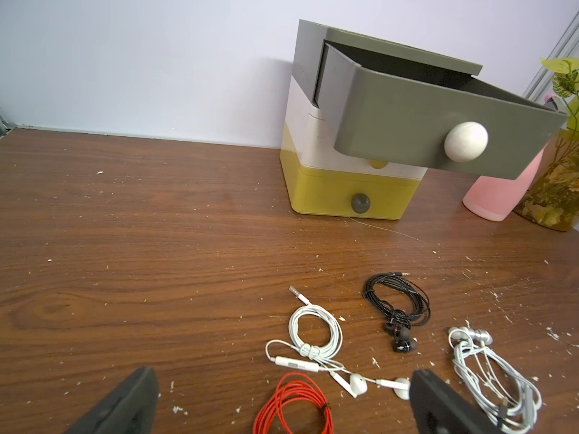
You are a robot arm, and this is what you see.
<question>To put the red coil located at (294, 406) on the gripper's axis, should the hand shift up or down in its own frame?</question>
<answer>Down</answer>
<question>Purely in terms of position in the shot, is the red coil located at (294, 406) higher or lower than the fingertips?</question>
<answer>Lower</answer>
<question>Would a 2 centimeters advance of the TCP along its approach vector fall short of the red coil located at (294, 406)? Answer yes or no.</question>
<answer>Yes</answer>
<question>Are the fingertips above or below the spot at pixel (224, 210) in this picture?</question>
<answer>Below</answer>
